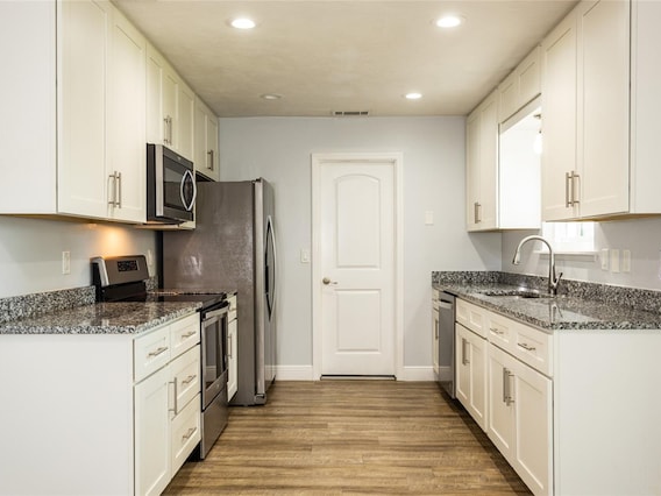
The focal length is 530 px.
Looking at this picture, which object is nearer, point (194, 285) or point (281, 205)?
point (194, 285)

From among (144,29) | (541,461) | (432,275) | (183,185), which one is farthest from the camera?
(432,275)

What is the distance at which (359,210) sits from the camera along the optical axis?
4878 millimetres

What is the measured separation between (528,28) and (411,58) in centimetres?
73

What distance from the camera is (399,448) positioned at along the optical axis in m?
3.18

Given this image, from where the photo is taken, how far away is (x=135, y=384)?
2131 mm

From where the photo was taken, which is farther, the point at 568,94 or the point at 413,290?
the point at 413,290

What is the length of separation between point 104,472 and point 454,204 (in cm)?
360

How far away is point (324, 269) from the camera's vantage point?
4.88 metres

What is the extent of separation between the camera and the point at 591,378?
7.02 ft

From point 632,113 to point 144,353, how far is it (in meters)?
2.22

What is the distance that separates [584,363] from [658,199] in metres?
0.72

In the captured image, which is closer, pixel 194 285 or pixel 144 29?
pixel 144 29

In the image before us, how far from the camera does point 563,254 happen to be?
341cm

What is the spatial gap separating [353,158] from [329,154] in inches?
8.4

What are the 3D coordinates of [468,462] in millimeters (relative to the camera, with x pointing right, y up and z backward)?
(777, -1209, -2981)

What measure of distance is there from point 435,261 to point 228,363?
210cm

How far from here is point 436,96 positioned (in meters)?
4.10

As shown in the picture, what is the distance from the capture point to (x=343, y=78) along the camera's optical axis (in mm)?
3683

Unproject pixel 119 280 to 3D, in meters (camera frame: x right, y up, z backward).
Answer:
(-1.26, -0.19, -3.16)

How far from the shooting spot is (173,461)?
2590mm

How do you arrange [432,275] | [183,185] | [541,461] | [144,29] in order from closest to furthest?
[541,461] → [144,29] → [183,185] → [432,275]

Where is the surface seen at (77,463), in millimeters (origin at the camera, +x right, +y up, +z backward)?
(-1007, -858, -2108)
